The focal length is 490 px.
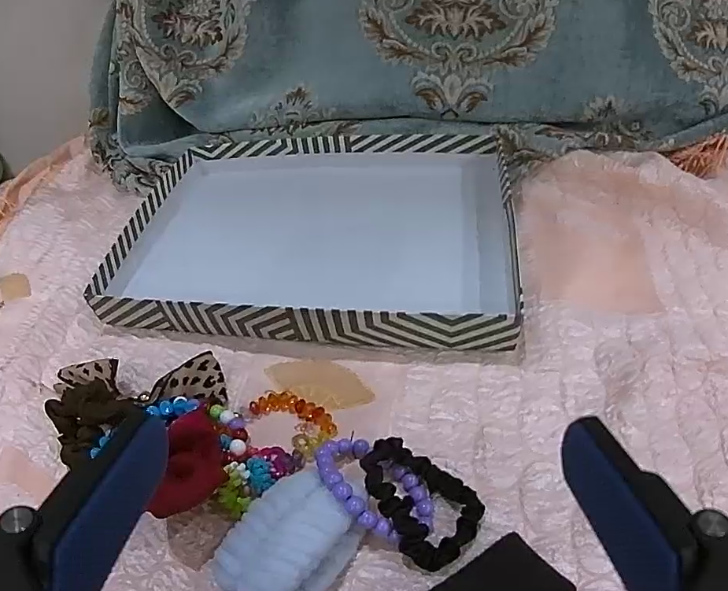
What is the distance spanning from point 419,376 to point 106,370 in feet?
0.701

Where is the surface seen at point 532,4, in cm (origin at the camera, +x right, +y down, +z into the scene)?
(17.2, -29.3, 40.3)

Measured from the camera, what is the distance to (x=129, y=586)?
21.0 centimetres

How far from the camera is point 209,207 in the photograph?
0.457 metres

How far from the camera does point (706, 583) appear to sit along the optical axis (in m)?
0.049

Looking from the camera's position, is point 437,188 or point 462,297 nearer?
point 462,297

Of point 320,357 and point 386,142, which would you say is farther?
point 386,142

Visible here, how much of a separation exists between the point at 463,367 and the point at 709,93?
0.439 m

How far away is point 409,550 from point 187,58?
1.788ft

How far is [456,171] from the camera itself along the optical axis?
45.1 cm

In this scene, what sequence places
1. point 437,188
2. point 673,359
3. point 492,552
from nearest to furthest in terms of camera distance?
point 492,552 → point 673,359 → point 437,188

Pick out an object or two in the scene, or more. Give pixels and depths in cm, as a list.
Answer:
- striped cardboard tray (302, 329): 31.8 cm

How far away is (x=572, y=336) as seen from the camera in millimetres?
306

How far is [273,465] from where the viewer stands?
253 mm

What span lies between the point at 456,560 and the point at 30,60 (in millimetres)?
851

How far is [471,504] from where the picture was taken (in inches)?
8.77

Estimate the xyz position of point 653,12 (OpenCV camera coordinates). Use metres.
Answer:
(0.305, -0.293, 0.374)

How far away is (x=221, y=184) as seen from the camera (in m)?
0.483
